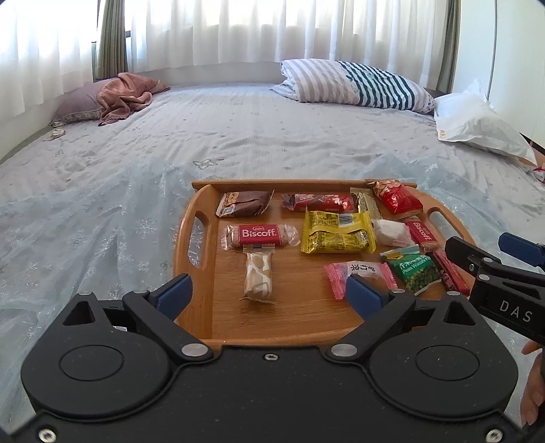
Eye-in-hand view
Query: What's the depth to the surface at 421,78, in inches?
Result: 56.5 inches
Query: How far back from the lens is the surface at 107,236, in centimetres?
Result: 26.6 centimetres
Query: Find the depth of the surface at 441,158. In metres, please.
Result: 0.622 metres
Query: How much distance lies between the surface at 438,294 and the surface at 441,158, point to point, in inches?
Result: 22.3 inches
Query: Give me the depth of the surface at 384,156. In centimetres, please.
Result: 47.0 centimetres
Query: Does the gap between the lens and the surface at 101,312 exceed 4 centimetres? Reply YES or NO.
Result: YES
